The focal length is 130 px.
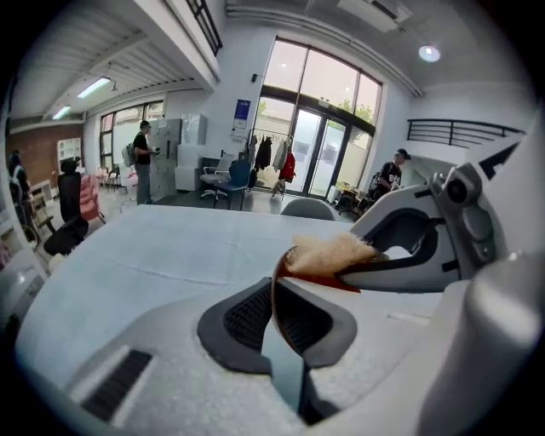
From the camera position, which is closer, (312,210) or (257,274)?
(257,274)

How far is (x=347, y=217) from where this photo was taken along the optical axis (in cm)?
297.4

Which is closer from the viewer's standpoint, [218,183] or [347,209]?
[218,183]

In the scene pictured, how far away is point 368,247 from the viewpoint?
0.282 feet

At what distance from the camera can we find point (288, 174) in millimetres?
2998

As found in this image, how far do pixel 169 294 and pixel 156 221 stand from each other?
26.5cm

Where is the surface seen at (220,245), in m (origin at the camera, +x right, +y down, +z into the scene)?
(-0.129, 0.077, 0.301)

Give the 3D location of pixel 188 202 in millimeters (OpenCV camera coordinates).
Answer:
(-1627, -240, 2218)

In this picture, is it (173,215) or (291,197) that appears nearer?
(173,215)

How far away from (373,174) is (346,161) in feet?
3.30

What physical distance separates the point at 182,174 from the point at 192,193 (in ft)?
1.59

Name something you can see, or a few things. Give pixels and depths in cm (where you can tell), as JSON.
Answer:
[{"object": "clothes rack", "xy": [270, 155], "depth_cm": 286.7}, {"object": "brown bowl", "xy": [317, 280]}]

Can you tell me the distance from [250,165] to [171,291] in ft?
6.88

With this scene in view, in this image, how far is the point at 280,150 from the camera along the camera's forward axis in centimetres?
273.8

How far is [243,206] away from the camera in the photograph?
2.45 m

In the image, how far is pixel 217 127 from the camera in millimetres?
2544

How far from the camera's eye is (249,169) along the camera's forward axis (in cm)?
203.5

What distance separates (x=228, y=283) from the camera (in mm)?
216
